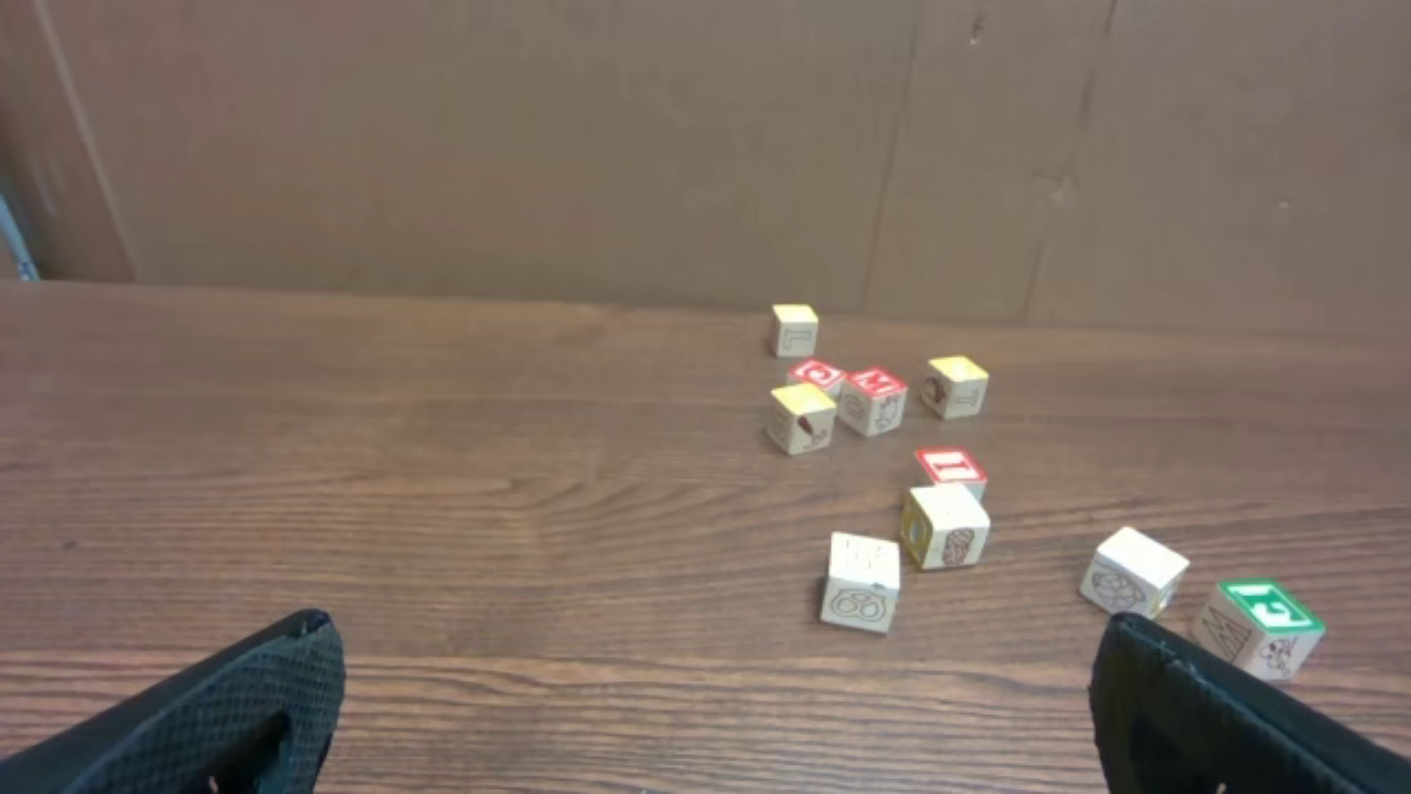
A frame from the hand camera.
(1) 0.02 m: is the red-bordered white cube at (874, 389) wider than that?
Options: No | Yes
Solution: Yes
